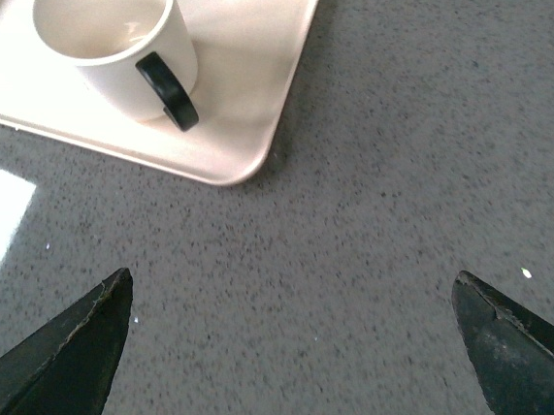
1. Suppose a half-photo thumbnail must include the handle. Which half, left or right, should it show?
Left
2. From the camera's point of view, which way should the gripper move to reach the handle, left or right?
Left
